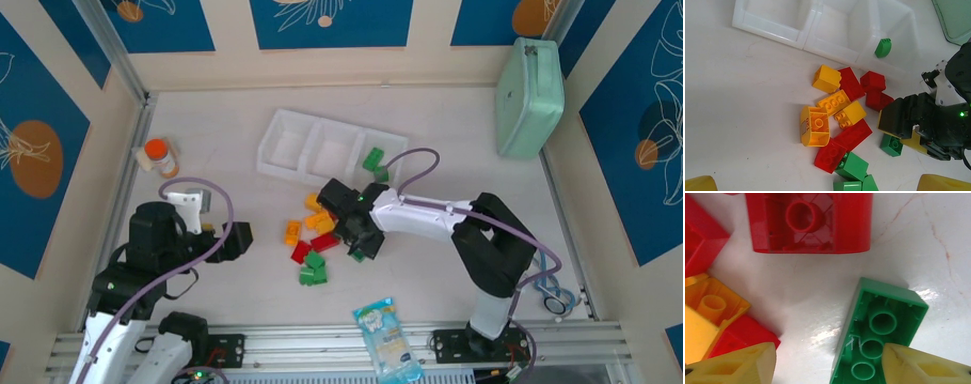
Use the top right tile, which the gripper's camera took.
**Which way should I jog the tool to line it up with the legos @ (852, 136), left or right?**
right

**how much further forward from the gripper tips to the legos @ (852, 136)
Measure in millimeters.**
approx. 217 mm

